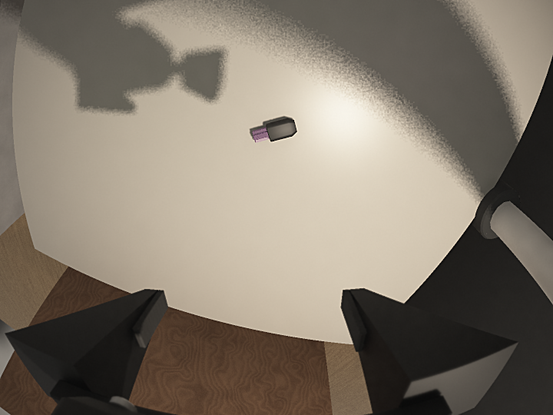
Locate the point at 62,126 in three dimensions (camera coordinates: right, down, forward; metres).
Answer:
(-0.274, -0.104, 0.241)

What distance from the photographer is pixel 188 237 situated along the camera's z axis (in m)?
0.327

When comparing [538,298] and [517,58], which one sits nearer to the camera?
[517,58]

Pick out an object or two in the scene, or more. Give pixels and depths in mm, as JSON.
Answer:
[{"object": "plug", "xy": [276, 131], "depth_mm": 243}]

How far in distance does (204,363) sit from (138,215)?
38.2cm

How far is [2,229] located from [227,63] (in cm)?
59.7

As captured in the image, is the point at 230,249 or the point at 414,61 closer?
the point at 414,61

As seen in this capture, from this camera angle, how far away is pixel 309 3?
0.615 feet

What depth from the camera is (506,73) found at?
0.657ft

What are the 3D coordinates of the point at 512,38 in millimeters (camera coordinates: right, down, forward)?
(294, -210, 174)

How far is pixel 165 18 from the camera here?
0.624 ft

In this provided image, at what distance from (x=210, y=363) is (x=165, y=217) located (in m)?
0.383

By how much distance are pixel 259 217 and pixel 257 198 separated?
26mm

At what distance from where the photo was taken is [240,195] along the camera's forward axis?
294 mm

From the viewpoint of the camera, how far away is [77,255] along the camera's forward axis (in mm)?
355

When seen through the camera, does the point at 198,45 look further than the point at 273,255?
No

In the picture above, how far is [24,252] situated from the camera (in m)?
1.408

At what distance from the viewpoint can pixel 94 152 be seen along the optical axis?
0.262m
